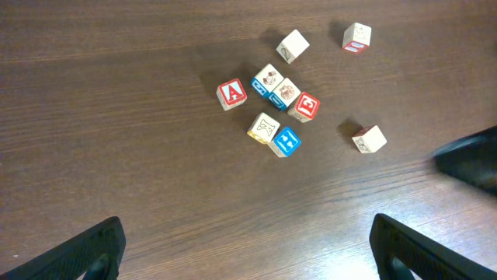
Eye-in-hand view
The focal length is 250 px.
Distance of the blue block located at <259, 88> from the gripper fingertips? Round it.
Around 29 cm.
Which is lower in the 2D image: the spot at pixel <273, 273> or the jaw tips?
The spot at pixel <273, 273>.
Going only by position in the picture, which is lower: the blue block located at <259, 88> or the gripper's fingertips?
The gripper's fingertips.
